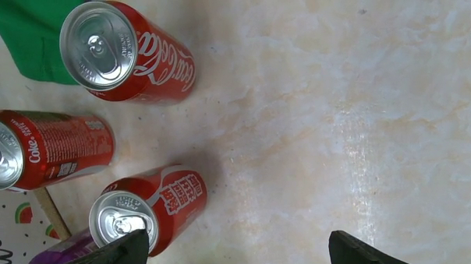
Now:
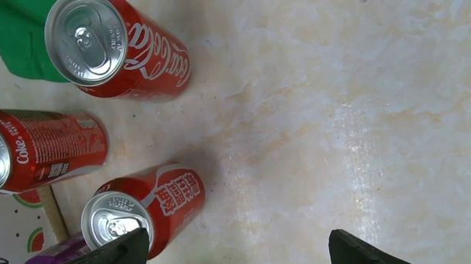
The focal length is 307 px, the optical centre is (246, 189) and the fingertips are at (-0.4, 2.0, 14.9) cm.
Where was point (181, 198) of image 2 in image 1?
[184, 198]
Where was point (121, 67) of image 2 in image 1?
[130, 73]
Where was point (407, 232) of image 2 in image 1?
[402, 235]
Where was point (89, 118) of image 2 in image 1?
[96, 120]
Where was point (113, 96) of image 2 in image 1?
[122, 100]
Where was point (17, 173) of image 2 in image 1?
[29, 171]
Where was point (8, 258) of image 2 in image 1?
[12, 249]
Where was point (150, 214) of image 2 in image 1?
[155, 213]
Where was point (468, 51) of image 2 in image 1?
[462, 62]
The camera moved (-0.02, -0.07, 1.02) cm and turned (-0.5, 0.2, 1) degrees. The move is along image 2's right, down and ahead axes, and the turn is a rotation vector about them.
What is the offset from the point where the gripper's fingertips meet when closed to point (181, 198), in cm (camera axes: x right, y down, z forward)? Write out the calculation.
In image 1: (184, 198)
Lens distortion: small
Without the rotation = (184, 198) rotated by (0.5, -0.2, -1) degrees = (183, 196)
Disparity in x = 183 - 181 = 2 px, too small to triangulate
Depth by eye ≈ 24.5 cm
Right of the camera = (x - centre x) × depth / focal length = (181 - 246) × 24.5 / 307 = -5.2 cm
Down from the camera = (y - centre y) × depth / focal length = (198 - 189) × 24.5 / 307 = 0.7 cm
From the fingertips = (right, down, depth) - fingertips = (-5.2, 0.7, 24.5) - (-0.4, 2.0, 14.9) = (-4.8, -1.3, 9.6) cm
Between the fingers? no
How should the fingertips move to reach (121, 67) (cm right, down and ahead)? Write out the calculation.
In image 1: (130, 73)
Lens distortion: small
Without the rotation = (130, 73) rotated by (0.5, -0.2, -1) degrees = (126, 72)
Disparity in x = 126 - 121 = 5 px, too small to triangulate
Depth by eye ≈ 18.6 cm
Right of the camera ≈ -7.7 cm
Down from the camera ≈ -7.5 cm
From the fingertips = (right, down, depth) - fingertips = (-7.7, -7.5, 18.6) - (-0.4, 2.0, 14.9) = (-7.3, -9.5, 3.7) cm
Between the fingers? no
